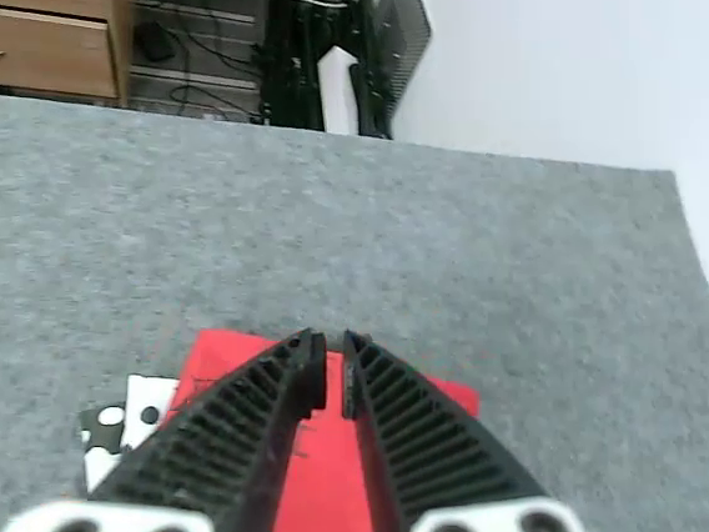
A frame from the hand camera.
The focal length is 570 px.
Prompt: So how far away from us is pixel x=627, y=294 in this picture?
Response: 39.1cm.

Prompt: What distance separates pixel x=627, y=31 from the camera?
Response: 49.2cm.

Prompt: If you measured straight from pixel x=627, y=31 to pixel x=640, y=34 with a ruler, what would you get?
Response: 1.6cm.

